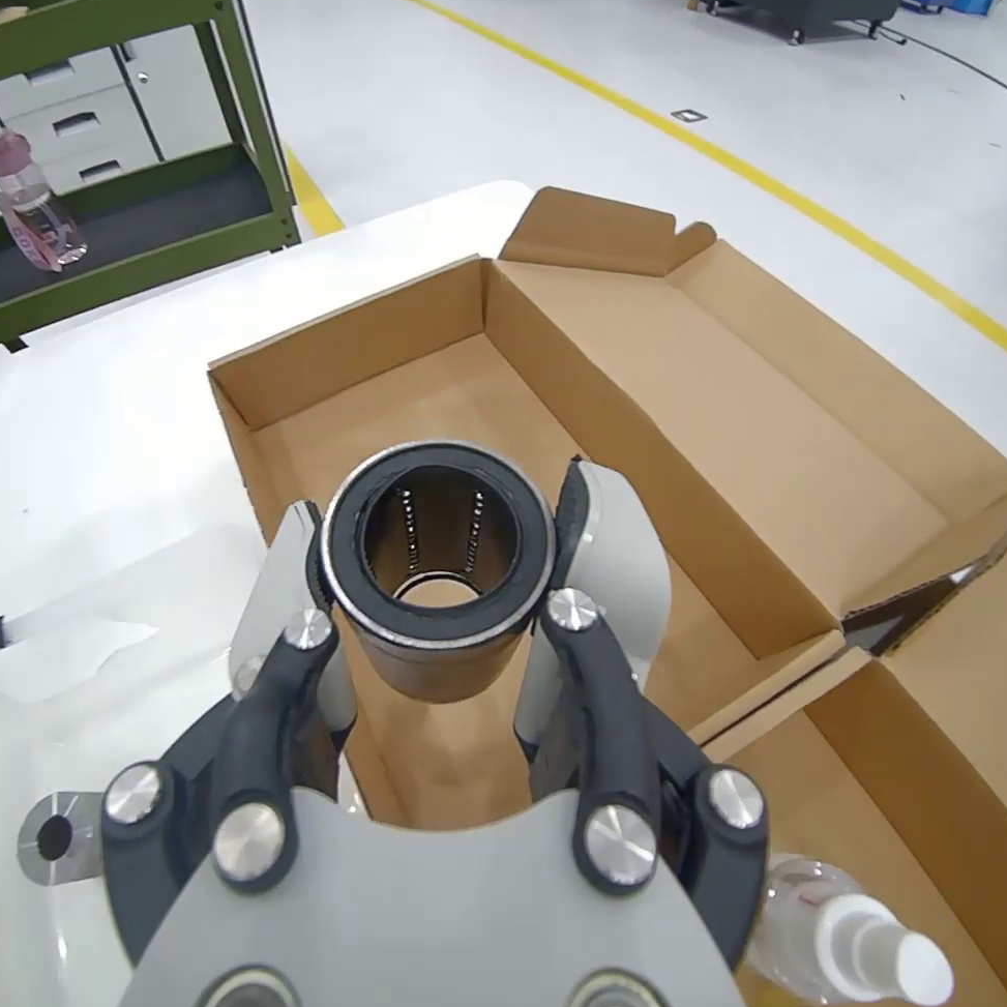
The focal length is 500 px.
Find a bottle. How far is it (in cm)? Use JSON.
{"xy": [39, 225], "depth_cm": 79.1}
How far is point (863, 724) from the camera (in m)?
0.215
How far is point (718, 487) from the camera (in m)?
0.244
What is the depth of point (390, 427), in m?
0.360
